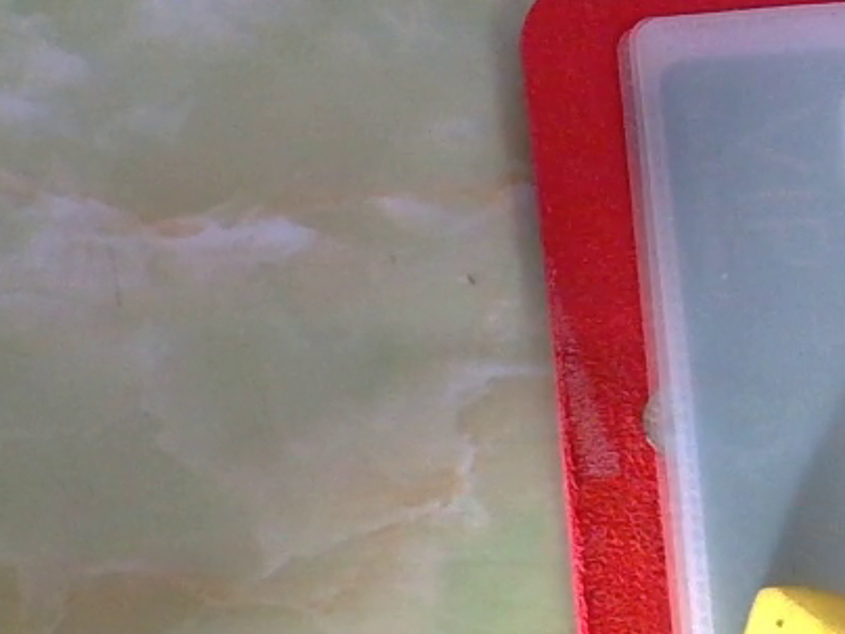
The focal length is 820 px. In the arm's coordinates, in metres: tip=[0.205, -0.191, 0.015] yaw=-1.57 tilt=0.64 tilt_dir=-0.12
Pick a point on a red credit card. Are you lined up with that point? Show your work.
Red credit card: pixel (576, 24)
Where the gripper would land if lowered vertically: (329, 572)
Gap right in the image ≈ 0.031 m
Gap up in the image ≈ 0.069 m
Image right, in the arm's axes = (cos(yaw), sin(yaw)) = (cos(-1.57), sin(-1.57)) = (0.001, -1.000)
Image up, in the arm's axes = (-sin(yaw), cos(yaw)) = (1.000, 0.001)
Move = gap right * image right + gap up * image up = 0.031 * (0.001, -1.000) + 0.069 * (1.000, 0.001) = (0.069, -0.031) m
Goal = tip + move = (0.205, -0.191) + (0.069, -0.031) = (0.274, -0.222) m
Distance to move = sqrt(0.069^2 + (-0.031)^2) = 0.076 m
Lined up (within 0.02 m)? 0.076 >= 0.02, so no
